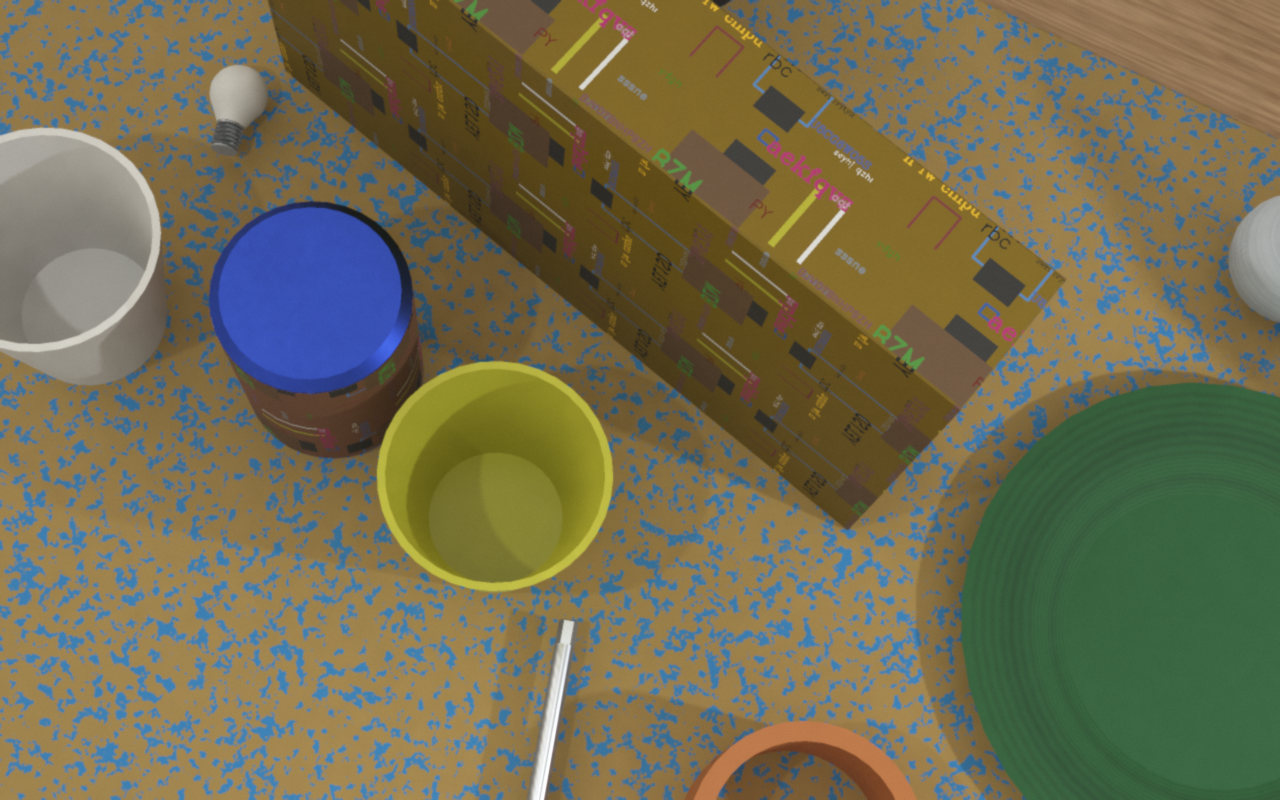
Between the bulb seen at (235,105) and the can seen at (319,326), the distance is 16.1cm.
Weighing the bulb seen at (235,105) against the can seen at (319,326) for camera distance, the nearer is the can.
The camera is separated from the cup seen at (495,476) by 76.9cm.
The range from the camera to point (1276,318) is 79.0cm.
